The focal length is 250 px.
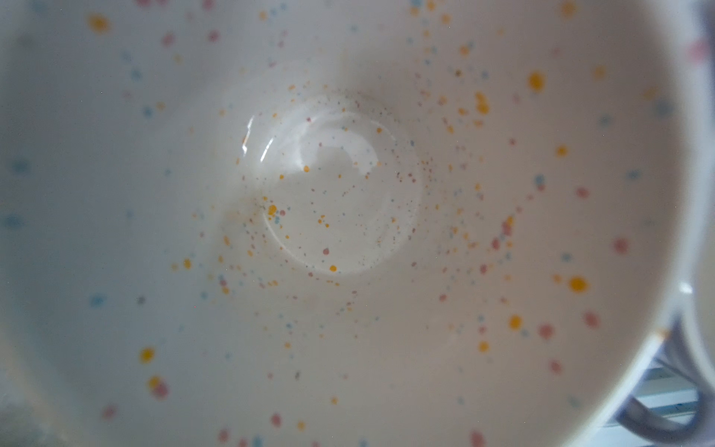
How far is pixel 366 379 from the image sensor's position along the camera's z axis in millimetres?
66

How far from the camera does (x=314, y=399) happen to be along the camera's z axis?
0.198 feet

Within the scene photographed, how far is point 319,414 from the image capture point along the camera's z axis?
0.058 meters

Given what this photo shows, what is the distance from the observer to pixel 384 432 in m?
0.055
